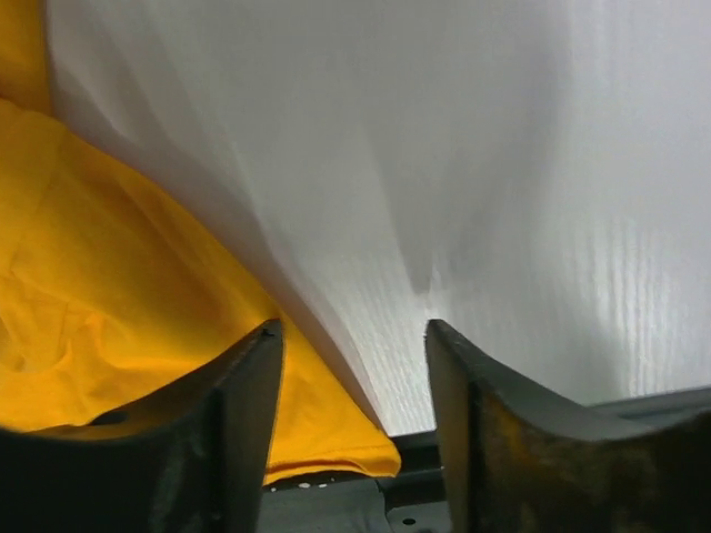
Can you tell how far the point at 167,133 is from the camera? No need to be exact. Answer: 123mm
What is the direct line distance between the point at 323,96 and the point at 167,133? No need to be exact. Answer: 42mm
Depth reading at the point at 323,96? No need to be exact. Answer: 117mm
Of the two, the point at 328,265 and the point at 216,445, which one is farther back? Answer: the point at 328,265
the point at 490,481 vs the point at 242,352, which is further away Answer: the point at 242,352
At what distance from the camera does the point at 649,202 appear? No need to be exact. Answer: 133mm
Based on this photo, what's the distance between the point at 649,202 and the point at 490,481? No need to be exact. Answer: 99mm
